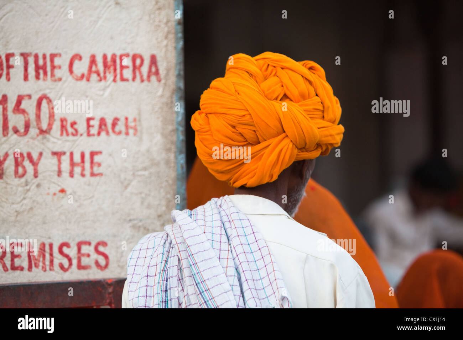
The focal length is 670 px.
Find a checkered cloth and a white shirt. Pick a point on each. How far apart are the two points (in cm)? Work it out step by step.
Checkered cloth: pixel (206, 263), depth ≈ 117.0 cm
White shirt: pixel (303, 259), depth ≈ 122.3 cm
Difference across the image ≈ 17.7 cm
Depth difference = 122.3 − 117.0 = 5.3 cm
Straight-line distance = √(difference across the image² + depth difference²) = √(17.7² + 5.3²) = 18.5 cm
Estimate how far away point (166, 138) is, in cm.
168.0
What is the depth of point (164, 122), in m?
1.68
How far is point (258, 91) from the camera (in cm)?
128.6
